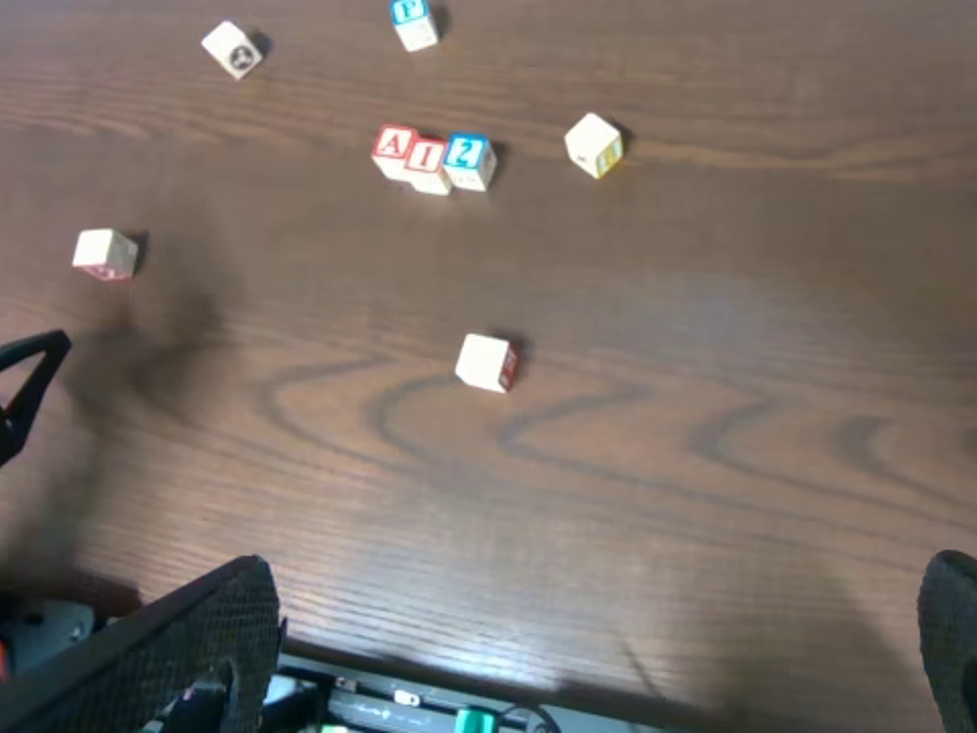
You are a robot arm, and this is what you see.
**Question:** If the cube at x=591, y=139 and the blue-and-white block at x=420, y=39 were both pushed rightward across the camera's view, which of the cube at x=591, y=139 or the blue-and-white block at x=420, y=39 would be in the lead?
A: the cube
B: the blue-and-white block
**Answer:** A

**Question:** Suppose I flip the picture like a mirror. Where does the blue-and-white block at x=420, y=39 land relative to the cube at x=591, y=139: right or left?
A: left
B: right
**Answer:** B

